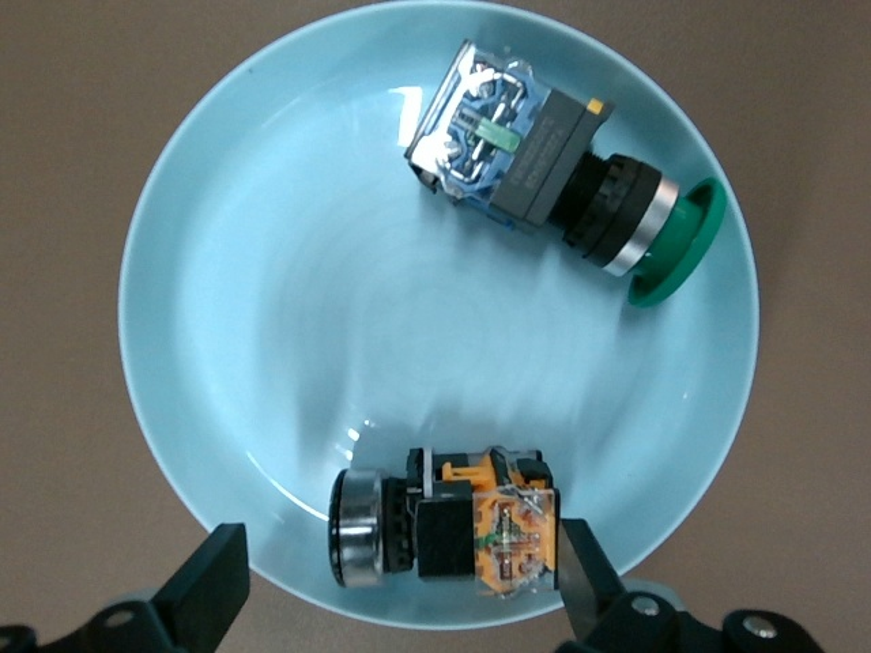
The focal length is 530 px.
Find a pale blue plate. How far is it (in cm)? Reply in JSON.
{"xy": [321, 316], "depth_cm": 16.9}
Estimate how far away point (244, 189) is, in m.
0.162
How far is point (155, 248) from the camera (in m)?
0.155
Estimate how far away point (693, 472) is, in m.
0.158
